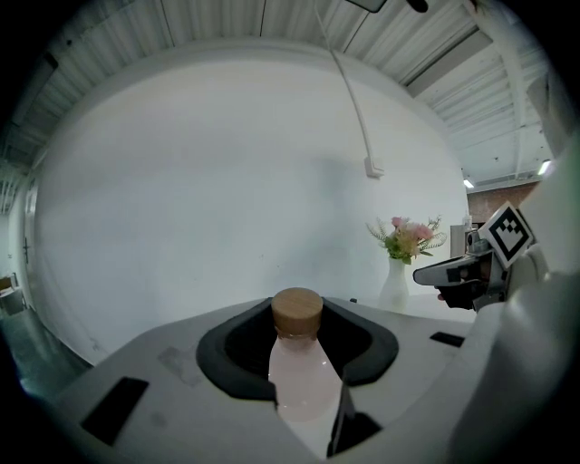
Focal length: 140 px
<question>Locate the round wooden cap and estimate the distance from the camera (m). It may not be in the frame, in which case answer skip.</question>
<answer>(296, 312), 0.077 metres</answer>
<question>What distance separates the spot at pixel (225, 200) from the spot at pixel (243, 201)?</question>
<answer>I get 0.062 metres.</answer>
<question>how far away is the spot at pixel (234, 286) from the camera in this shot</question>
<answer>I'd say 0.424 metres.</answer>
